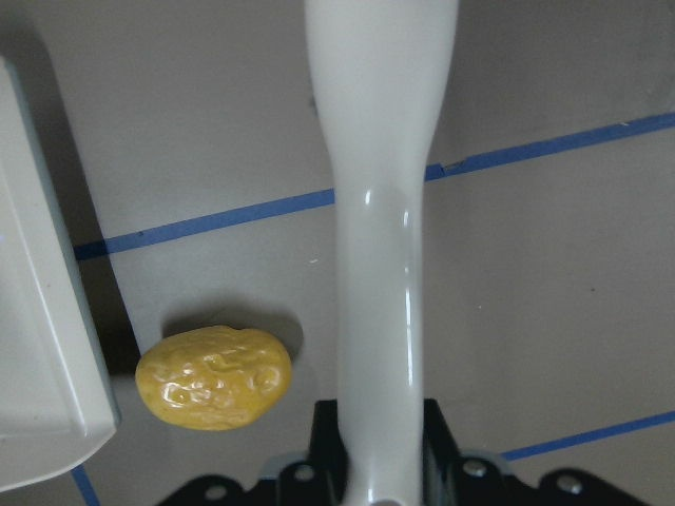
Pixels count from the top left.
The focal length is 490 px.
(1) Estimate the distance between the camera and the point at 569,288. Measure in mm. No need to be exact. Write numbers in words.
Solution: Three hundred forty-seven millimetres
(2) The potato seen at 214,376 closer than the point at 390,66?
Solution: Nope
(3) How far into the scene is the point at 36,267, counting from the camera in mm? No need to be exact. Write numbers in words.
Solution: Two hundred eighty-eight millimetres
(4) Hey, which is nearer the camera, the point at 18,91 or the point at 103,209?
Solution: The point at 18,91
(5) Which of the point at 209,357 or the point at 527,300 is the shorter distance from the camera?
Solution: The point at 209,357
